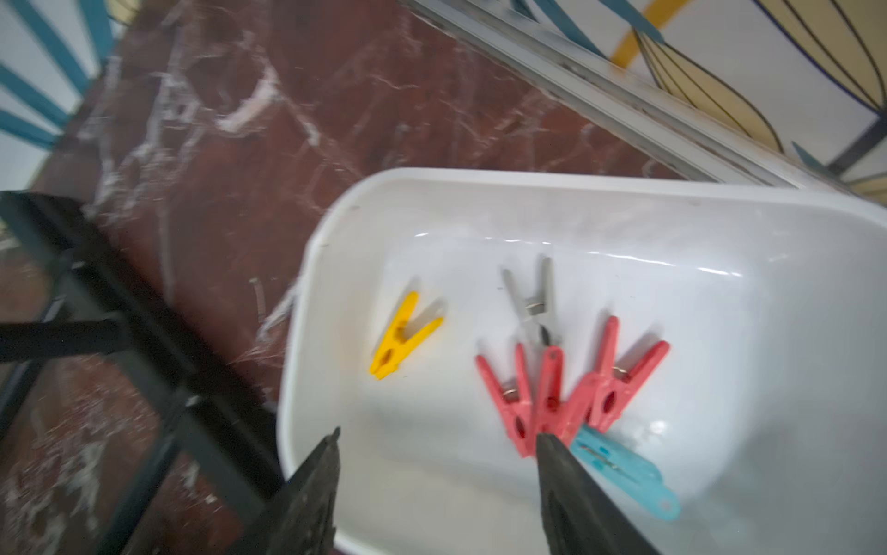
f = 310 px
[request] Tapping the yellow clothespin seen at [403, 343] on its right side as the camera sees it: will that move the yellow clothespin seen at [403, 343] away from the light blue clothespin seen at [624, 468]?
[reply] Yes.
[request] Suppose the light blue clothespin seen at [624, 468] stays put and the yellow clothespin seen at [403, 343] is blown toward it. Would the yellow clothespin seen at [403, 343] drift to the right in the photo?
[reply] Yes.
